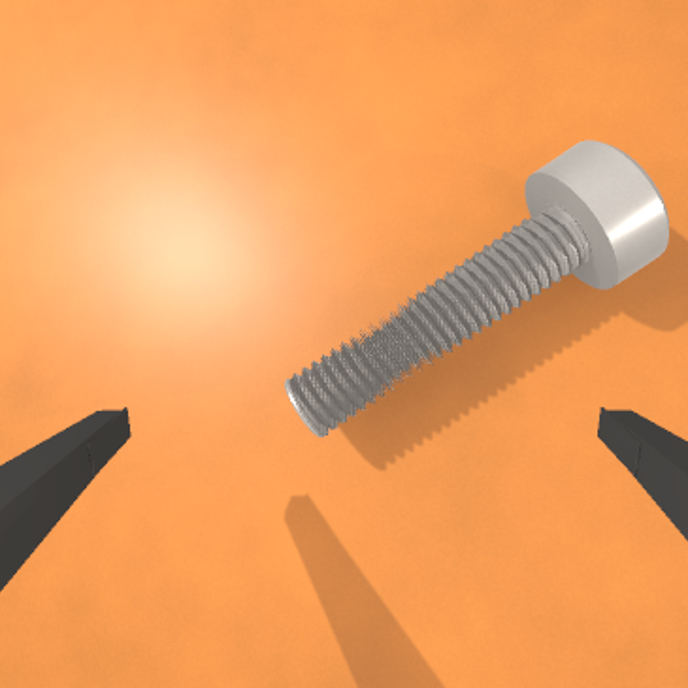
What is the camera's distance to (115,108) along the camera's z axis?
19.5 cm

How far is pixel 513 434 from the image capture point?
0.505 ft

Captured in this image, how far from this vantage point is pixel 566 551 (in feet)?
0.483

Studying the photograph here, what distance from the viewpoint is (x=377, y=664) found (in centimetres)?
15.2

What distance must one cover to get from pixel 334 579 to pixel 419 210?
0.118 metres

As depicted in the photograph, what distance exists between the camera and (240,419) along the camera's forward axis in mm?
170

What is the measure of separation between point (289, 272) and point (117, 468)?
0.086m

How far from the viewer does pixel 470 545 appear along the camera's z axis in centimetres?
15.2

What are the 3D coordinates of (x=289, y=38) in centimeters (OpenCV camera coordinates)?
(-2.0, -11.2, 18.6)

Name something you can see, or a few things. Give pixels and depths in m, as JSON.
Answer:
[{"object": "bolt", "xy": [570, 229], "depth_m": 0.133}]

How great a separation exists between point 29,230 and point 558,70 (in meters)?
0.196

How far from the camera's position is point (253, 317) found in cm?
17.4

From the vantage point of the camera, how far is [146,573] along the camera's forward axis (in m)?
0.168

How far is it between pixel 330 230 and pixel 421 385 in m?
0.060

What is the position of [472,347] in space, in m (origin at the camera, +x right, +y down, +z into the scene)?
(0.040, 0.001, 0.159)
